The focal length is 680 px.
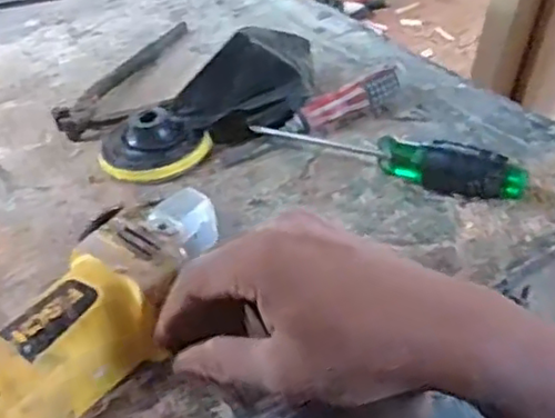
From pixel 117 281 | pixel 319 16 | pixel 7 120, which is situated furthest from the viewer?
pixel 319 16

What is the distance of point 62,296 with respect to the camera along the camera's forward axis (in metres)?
0.36

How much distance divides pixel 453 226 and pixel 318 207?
3.71 inches

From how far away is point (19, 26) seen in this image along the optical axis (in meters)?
0.84

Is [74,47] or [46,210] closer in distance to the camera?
[46,210]

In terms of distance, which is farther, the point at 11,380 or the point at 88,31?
the point at 88,31

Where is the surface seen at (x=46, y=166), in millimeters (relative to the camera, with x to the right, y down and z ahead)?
(-198, -37, 583)

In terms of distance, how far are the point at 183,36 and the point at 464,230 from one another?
17.03 inches

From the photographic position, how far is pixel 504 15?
100.5 centimetres

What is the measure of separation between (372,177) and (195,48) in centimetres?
30.2

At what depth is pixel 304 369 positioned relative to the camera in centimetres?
30.4

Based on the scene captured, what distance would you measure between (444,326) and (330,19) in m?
0.50

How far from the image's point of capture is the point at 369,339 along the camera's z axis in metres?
0.30

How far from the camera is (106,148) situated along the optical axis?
0.57m

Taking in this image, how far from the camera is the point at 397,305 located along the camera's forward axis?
0.31 meters

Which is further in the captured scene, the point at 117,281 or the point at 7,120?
the point at 7,120

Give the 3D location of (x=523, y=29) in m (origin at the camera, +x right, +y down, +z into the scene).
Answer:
(0.371, -0.271, 1.033)

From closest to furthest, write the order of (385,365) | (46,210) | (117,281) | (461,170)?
(385,365) → (117,281) → (461,170) → (46,210)

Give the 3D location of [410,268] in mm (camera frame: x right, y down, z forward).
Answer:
(60, 27, 311)

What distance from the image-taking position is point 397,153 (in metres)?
0.49

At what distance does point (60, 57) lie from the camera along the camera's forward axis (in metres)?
0.75

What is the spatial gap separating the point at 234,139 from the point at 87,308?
24.6cm

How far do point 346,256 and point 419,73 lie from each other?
364 mm
